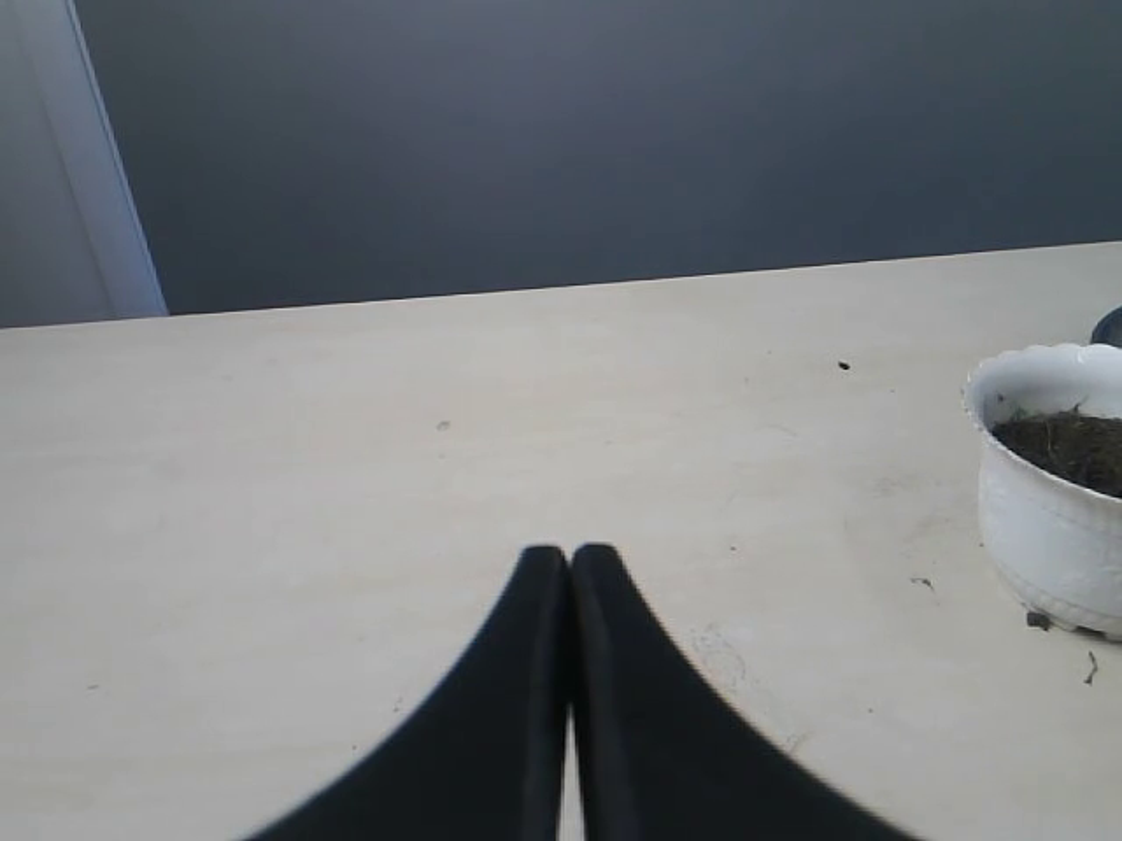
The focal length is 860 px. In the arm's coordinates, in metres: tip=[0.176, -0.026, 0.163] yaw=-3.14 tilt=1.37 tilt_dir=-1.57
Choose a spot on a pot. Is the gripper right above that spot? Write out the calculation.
Pot: at (1049, 537)
Where the gripper would land: below the image
Gap right in the image ≈ 0.194 m
Gap up in the image ≈ 0.182 m
Image right, in the arm's axes = (cos(yaw), sin(yaw)) = (cos(-3.14), sin(-3.14)) = (-1.000, -0.002)
Image up, in the arm's axes = (-sin(yaw), cos(yaw)) = (0.002, -1.000)
Move = gap right * image right + gap up * image up = 0.194 * (-1.000, -0.002) + 0.182 * (0.002, -1.000) = (-0.194, -0.182) m
Target = tip + move = (0.176, -0.026) + (-0.194, -0.182) = (-0.018, -0.208) m
Distance to move = sqrt((-0.194)^2 + (-0.182)^2) = 0.266 m
Lined up (within 0.02 m)? 0.266 >= 0.02, so no
